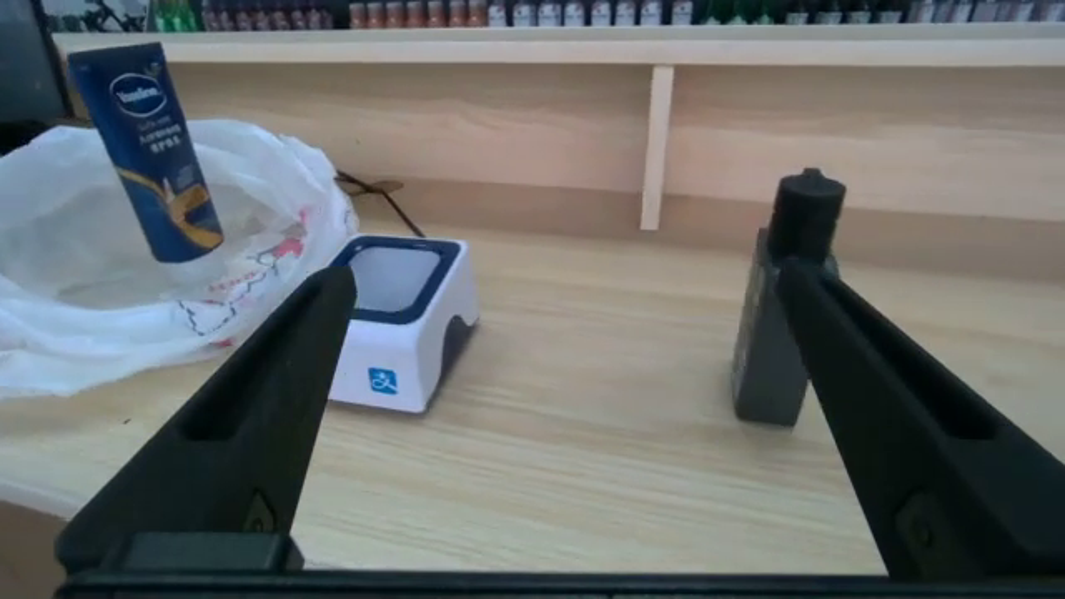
The span of the blue packet from edge to edge is 0.061 meters.
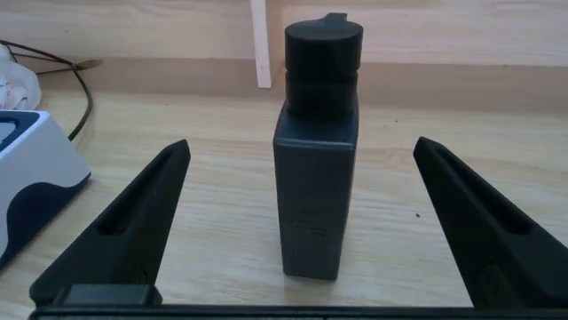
The span of the black cap from edge to edge is 0.027 meters.
